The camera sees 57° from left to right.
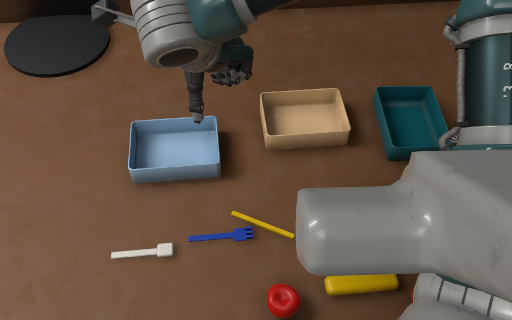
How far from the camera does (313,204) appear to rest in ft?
0.488

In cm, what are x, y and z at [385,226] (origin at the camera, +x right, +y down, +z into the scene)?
(3.9, 2.0, 14.1)

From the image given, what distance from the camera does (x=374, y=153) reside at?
1.015 meters

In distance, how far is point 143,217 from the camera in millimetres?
908

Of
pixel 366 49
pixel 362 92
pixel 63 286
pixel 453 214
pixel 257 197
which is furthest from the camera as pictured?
pixel 366 49

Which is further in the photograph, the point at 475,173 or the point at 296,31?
the point at 296,31

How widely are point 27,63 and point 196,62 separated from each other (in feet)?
2.648

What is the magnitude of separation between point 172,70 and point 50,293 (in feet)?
1.934

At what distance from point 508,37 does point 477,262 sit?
1.050 feet

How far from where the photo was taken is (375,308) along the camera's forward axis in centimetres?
80.9

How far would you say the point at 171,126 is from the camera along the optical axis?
3.332 ft

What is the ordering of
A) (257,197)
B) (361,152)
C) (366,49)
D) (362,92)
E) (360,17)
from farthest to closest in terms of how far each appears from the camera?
1. (360,17)
2. (366,49)
3. (362,92)
4. (361,152)
5. (257,197)

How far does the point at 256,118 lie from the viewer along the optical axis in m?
1.070

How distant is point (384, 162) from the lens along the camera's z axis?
1.001 metres

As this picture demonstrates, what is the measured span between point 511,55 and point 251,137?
696 millimetres

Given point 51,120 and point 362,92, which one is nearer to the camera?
point 51,120

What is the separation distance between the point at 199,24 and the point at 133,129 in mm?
585

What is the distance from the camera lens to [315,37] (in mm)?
1251

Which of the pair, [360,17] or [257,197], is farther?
[360,17]

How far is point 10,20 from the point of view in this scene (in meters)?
1.256

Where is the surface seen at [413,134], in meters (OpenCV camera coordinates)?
(0.350, -0.057, 1.046)

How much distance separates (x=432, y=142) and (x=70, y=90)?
0.839 meters

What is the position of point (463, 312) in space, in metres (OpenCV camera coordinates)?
(0.154, 0.113, 0.349)
